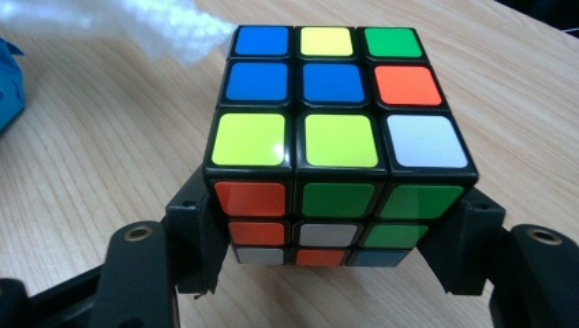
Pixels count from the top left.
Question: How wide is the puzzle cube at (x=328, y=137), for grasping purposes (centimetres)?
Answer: Approx. 4.8 cm.

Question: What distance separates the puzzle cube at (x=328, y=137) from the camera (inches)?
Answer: Approx. 2.2 in.

